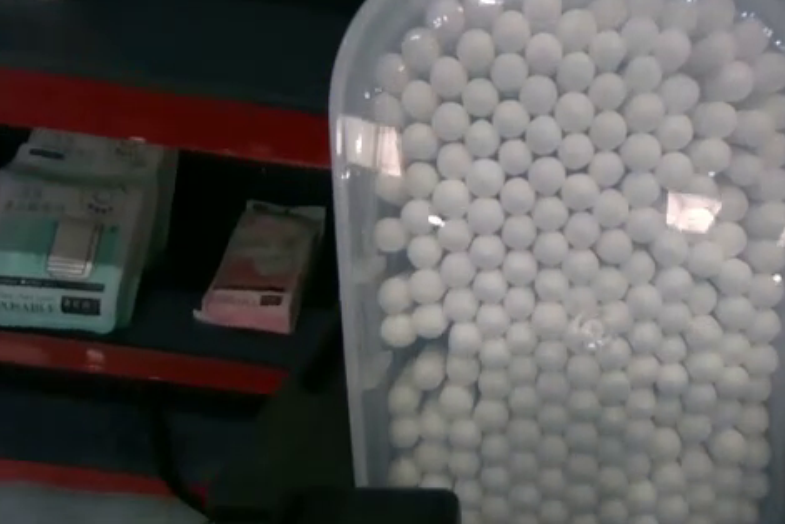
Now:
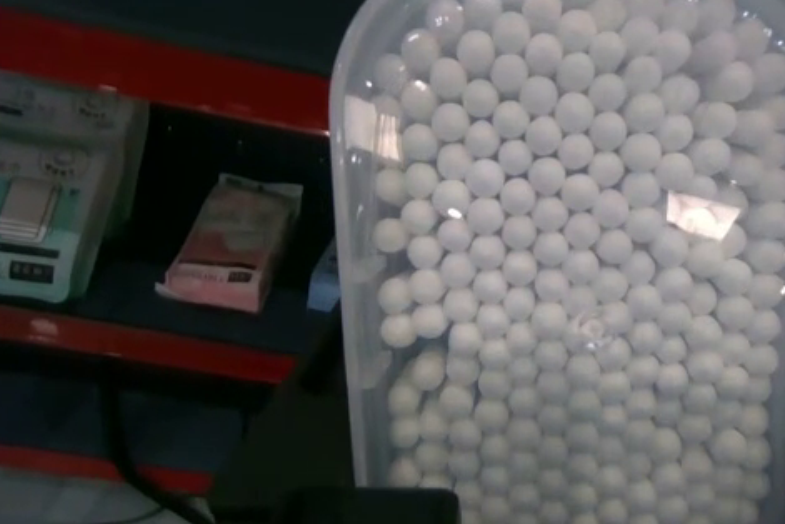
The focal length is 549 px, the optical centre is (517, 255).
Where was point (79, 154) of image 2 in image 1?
[116, 192]
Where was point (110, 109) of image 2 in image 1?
[143, 149]
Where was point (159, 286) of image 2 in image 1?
[196, 313]
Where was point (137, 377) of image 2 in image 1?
[181, 398]
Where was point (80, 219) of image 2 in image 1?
[121, 254]
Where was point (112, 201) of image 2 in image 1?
[149, 234]
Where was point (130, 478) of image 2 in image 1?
[180, 494]
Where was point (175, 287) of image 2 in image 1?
[212, 313]
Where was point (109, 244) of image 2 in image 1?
[148, 275]
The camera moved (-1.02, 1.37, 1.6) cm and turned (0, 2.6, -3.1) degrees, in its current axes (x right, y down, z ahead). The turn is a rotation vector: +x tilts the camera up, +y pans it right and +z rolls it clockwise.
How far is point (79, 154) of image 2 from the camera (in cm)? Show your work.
Same point in image 1: (116, 192)
Lens distortion: small
Without the rotation = (116, 192) rotated by (0, -2.6, 3.1) degrees = (81, 167)
Disparity in y = 167 - 154 = 13 px
Pixels from centre = 167 - 255 = -88 px
Depth = (focal length * move down - pixels from centre * move ahead) / disparity = (549 * 1.37 - (-88) * 1.6) / 13 = (752.13 - (-140.8)) / 13 = 892.93 / 13 = 68.7 cm
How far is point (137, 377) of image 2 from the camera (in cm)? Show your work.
Same point in image 1: (181, 398)
Lens distortion: small
Without the rotation = (181, 398) rotated by (0, -2.6, 3.1) degrees = (138, 383)
Disparity in y = 383 - 377 = 6 px, too small to triangulate
Depth: about 95.2 cm
